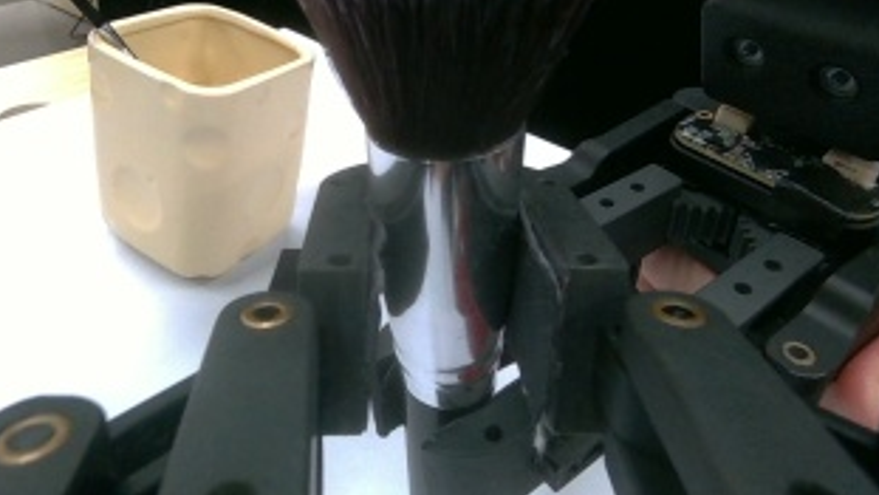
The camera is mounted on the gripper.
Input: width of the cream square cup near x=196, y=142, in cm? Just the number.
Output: 9.5
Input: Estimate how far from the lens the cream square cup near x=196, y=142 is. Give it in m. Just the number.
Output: 0.254
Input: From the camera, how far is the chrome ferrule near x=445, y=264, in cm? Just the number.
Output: 7.8
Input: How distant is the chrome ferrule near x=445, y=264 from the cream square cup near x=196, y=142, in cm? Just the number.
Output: 19.7
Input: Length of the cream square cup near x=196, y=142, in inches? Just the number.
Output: 5.4
